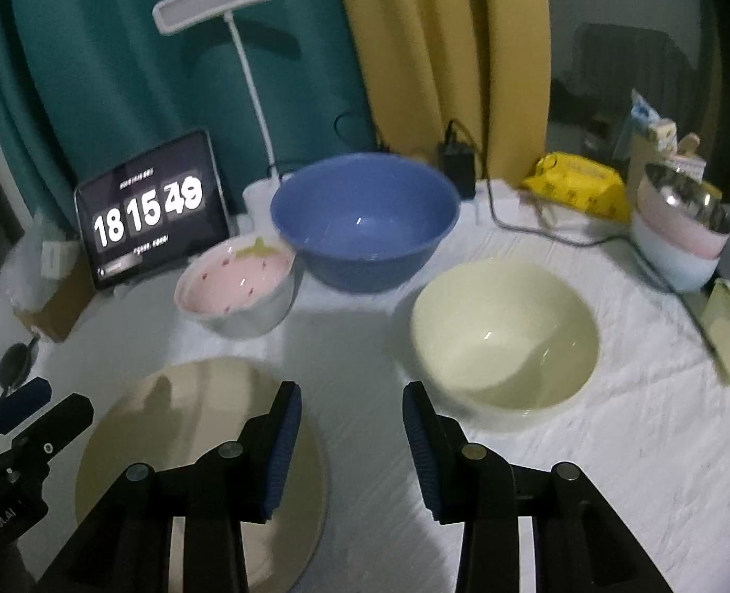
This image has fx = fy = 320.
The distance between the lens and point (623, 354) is 0.202 m.
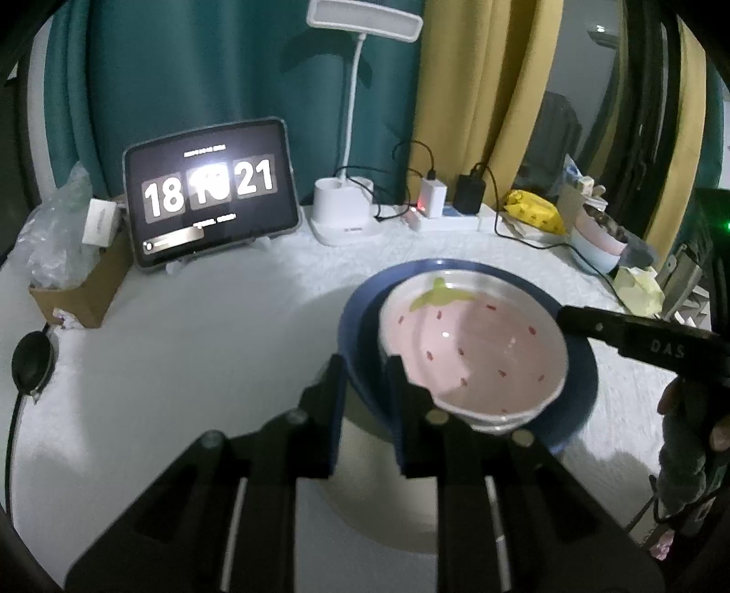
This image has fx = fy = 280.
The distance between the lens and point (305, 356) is 0.250 m.
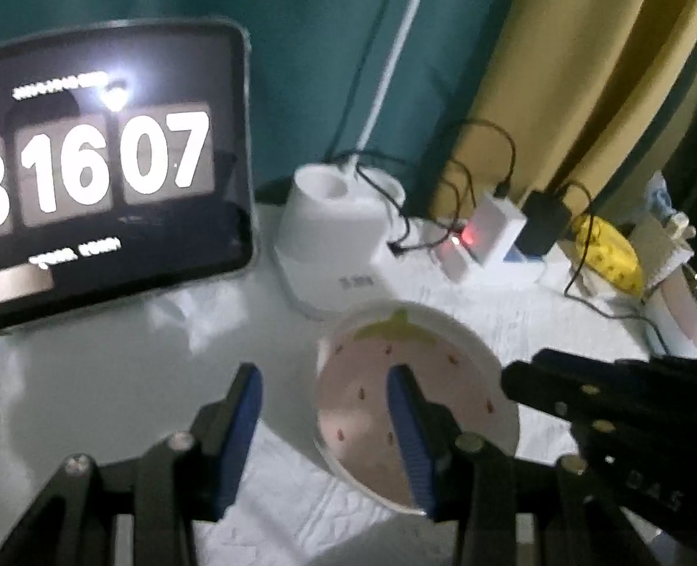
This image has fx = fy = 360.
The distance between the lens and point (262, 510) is 0.154 m.
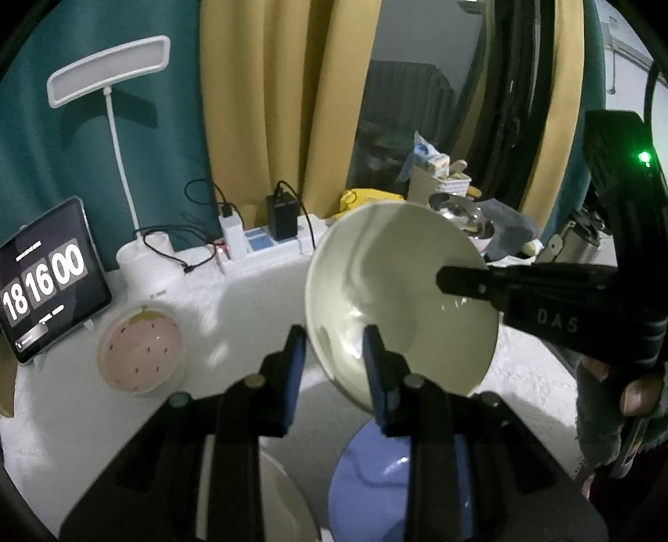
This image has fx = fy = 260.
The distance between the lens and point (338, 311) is 0.166 m.
